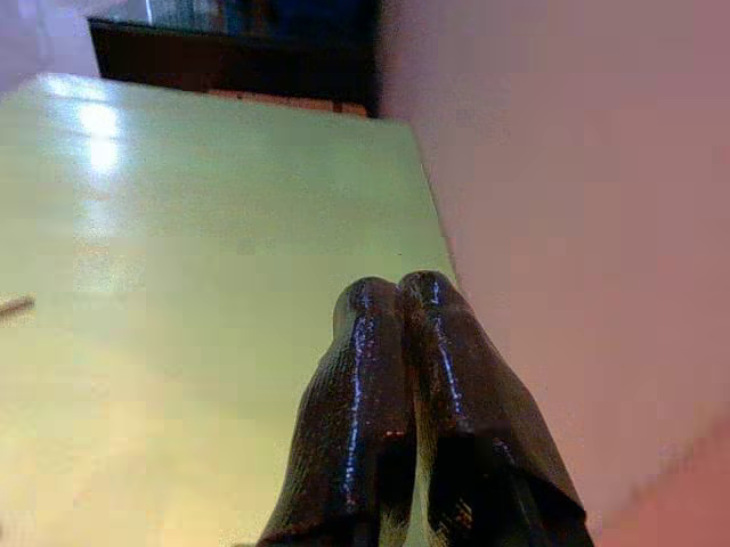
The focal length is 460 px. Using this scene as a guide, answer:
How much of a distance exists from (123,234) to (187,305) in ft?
0.297

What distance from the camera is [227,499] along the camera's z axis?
19.8cm

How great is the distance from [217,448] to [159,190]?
238 millimetres

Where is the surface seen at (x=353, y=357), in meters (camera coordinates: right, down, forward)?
(-0.002, 0.012, 0.068)

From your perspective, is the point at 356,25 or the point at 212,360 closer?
the point at 212,360

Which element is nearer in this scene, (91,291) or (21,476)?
(21,476)

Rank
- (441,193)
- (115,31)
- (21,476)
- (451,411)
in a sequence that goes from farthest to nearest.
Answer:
(115,31) → (441,193) → (21,476) → (451,411)

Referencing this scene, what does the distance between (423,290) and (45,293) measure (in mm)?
274

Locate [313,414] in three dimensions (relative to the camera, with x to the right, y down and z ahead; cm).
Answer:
(-0.7, 1.9, 6.3)

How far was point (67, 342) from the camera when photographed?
25.0 centimetres

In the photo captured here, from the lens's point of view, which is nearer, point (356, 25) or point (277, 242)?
point (277, 242)

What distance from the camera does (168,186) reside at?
37.9 cm

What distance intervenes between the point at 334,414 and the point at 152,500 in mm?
177

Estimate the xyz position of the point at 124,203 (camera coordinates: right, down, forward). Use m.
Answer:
(-0.187, -0.054, 0.354)

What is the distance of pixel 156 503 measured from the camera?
0.635 ft

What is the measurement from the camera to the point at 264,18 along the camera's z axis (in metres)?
0.885

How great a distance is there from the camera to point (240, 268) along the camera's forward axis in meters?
0.313

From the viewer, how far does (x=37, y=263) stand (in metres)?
0.291

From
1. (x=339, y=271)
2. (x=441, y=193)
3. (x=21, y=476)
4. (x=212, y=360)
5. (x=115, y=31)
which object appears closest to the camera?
(x=21, y=476)

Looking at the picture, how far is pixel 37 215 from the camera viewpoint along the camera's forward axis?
1.071ft

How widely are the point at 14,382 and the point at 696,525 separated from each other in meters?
0.288

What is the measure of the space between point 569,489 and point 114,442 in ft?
0.699

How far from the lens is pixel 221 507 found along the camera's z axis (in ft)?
0.640
